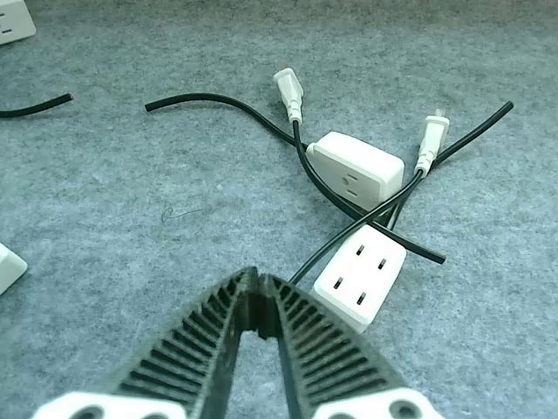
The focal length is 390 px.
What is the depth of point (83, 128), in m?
0.25
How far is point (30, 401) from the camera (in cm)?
16.0
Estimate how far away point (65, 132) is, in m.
0.24
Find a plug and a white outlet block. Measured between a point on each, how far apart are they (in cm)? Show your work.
Plug: at (353, 285), depth ≈ 17.2 cm
White outlet block: at (16, 22), depth ≈ 29.4 cm
Offset in the image plane ≈ 29.2 cm
Depth offset = 29.4 − 17.2 = 12.2 cm
Straight-line distance = √(offset in the image plane² + depth offset²) = √(29.2² + 12.2²) = 31.6 cm
